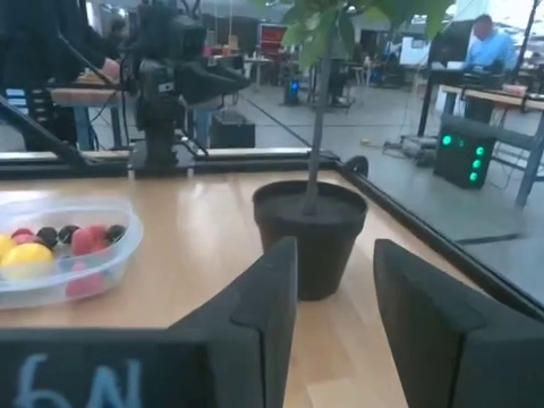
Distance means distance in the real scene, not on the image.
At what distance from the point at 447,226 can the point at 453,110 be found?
153.1 cm

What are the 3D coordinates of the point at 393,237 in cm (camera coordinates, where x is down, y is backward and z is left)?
(5.0, -53.2, -18.1)

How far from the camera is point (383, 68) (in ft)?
15.082

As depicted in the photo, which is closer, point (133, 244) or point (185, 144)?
point (133, 244)

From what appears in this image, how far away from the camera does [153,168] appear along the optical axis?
0.721m

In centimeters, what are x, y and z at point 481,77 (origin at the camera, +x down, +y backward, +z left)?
(-108.0, -298.4, -178.5)

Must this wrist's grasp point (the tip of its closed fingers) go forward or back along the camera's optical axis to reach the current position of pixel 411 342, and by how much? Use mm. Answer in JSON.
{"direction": "back", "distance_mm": 30}

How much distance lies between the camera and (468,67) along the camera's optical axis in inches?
120.72

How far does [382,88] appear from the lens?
4698 mm

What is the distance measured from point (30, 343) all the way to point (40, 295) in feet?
1.250

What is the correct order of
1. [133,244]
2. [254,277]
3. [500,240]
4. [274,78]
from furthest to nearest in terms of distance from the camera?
[274,78] → [500,240] → [133,244] → [254,277]

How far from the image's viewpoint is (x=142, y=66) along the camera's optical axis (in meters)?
0.618

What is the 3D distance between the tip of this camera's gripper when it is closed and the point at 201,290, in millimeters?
320

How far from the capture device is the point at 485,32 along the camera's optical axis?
9.622ft

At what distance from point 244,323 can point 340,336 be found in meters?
0.307

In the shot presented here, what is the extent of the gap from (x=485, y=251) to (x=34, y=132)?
7.233 feet

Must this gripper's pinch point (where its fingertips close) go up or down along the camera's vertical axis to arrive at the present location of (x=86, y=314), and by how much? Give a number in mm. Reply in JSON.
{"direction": "down", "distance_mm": 87}

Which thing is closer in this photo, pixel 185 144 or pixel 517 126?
pixel 185 144

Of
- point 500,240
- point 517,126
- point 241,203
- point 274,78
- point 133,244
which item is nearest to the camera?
point 133,244

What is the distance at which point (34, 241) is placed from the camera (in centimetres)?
43.2

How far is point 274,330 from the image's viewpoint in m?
0.065

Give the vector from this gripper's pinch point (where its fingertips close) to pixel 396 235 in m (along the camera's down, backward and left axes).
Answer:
(0.028, -0.433, -0.169)

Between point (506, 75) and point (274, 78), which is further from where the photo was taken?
point (274, 78)

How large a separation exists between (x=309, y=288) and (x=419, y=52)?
450.6 cm

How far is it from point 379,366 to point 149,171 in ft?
1.856

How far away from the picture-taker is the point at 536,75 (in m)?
2.654

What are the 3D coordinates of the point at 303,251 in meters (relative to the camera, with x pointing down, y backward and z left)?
(0.046, -0.355, -0.031)
